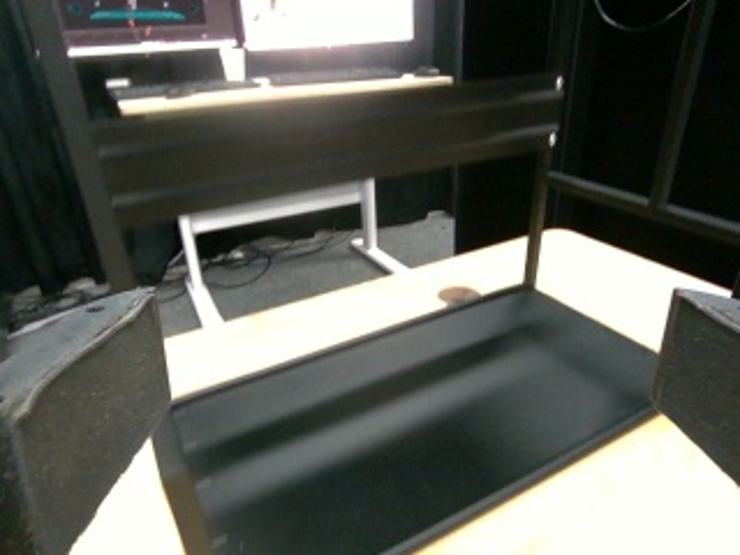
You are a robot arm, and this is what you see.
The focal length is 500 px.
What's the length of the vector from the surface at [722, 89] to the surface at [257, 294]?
1.63 m
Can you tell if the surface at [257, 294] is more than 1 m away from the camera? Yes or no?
yes
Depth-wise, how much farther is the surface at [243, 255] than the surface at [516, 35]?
1.06 m
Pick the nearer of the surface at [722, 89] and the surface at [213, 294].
the surface at [722, 89]
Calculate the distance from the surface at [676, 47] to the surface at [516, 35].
0.38 m
